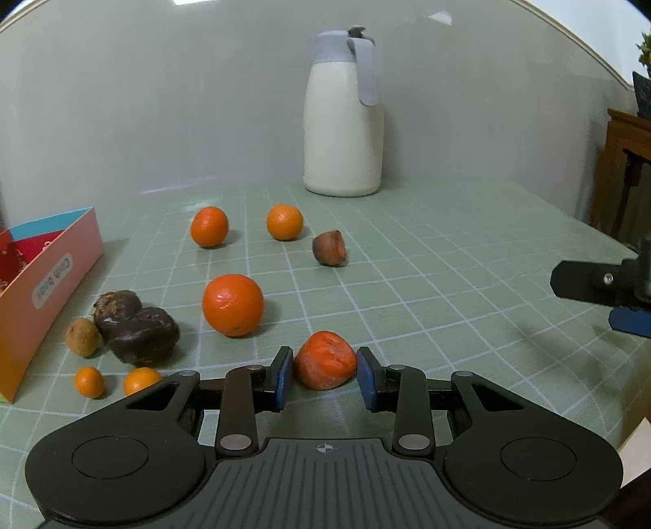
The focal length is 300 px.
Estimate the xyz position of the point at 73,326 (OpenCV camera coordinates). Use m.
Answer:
(-0.163, 0.030, 0.147)

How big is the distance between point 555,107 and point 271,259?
86.0cm

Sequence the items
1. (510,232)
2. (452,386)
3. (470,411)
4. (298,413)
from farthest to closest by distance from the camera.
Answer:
(510,232) → (298,413) → (452,386) → (470,411)

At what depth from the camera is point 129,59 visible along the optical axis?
13.52 inches

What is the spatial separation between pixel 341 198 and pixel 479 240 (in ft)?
0.68

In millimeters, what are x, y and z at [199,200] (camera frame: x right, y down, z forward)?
(-197, -126, 440)

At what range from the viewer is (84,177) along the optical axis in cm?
42.5

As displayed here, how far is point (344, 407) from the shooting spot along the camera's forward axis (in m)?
0.14

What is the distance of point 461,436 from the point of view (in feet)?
0.19

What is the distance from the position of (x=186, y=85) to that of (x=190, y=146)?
115 mm

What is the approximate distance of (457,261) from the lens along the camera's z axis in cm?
27.5

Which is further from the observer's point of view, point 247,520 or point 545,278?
point 545,278

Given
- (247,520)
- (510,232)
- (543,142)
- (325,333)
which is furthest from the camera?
(543,142)

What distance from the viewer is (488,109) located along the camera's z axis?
52.8cm

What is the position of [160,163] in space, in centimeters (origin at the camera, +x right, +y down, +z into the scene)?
(-29.5, -21.1, 46.1)

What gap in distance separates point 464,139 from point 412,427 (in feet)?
2.17

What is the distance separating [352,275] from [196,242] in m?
0.16

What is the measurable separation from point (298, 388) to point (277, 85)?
1.620 ft

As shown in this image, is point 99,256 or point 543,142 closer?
point 99,256

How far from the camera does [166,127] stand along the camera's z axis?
433mm

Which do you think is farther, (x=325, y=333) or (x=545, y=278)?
(x=545, y=278)

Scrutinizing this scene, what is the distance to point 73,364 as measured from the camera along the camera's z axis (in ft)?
0.48

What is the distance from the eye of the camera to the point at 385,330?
192 millimetres
